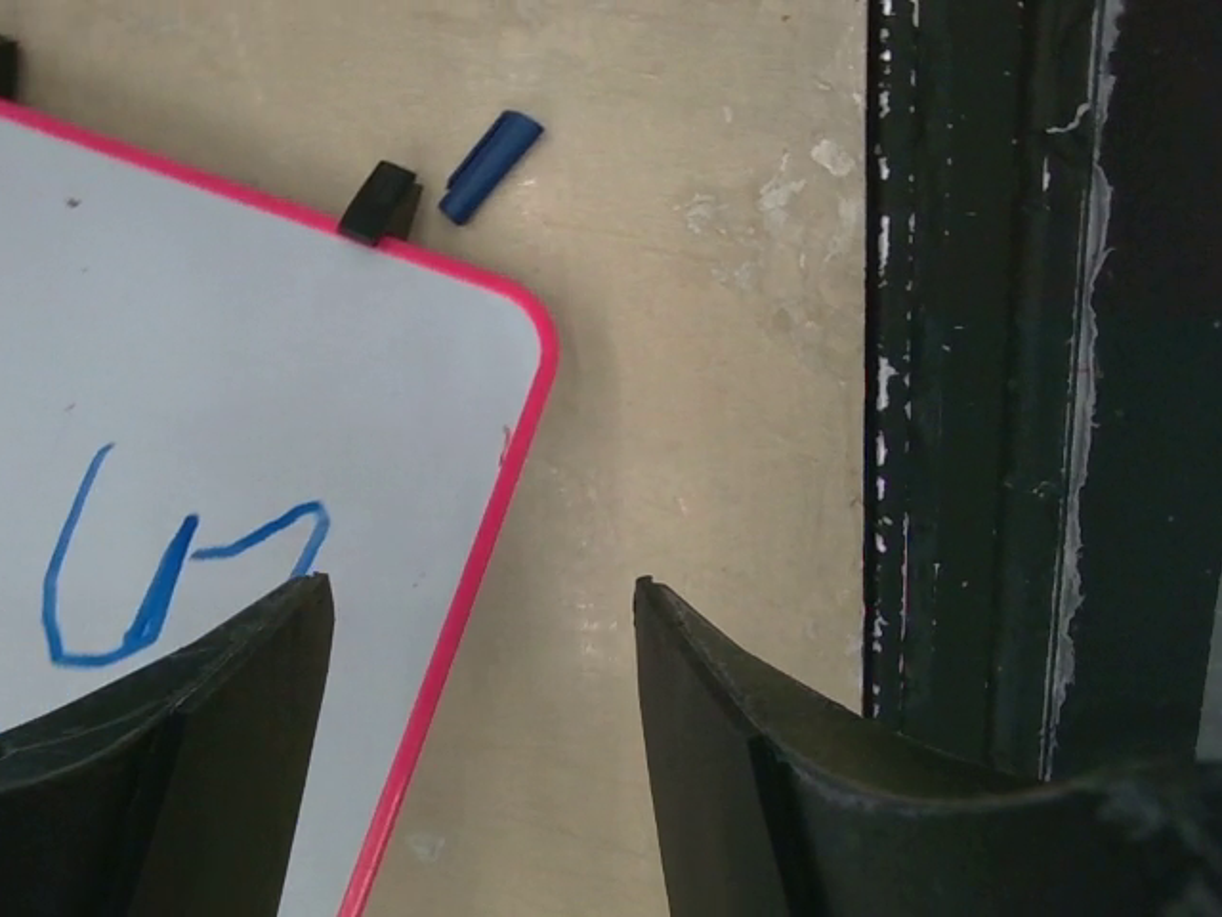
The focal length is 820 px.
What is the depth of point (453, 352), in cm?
25.2
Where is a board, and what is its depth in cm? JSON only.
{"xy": [96, 402], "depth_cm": 23.9}
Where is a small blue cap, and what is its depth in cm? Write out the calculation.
Location: (512, 134)
Opposite edges: (445, 215), (527, 117)
Span in pixels = sqrt((527 - 445)^2 + (215 - 117)^2) = 128 px
True span ≈ 4.0 cm
Depth = focal length * true span / span in pixels = 820 * 4.0 / 128 = 25.6 cm
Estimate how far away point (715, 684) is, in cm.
9.8
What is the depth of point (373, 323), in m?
0.252
